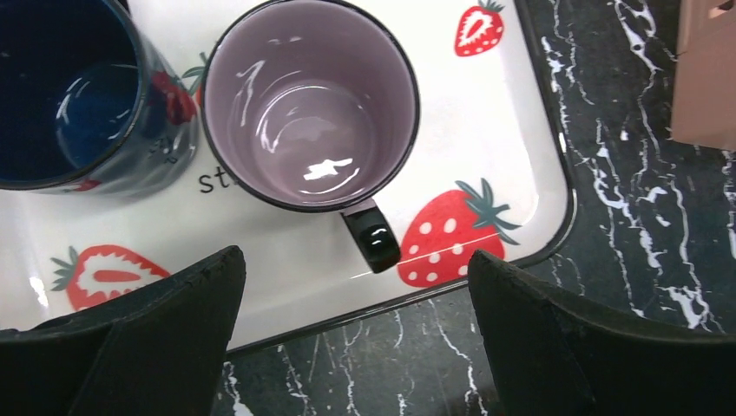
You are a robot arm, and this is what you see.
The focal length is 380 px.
Question: How big is the sideways gap from the hand to the white strawberry-print tray seen at 476,195, and which way?
Answer: 0.079 meters to the right.

Question: How far does the hand have to reach forward to get level with the white strawberry-print tray seen at 476,195?
Answer: Approximately 0.085 meters.

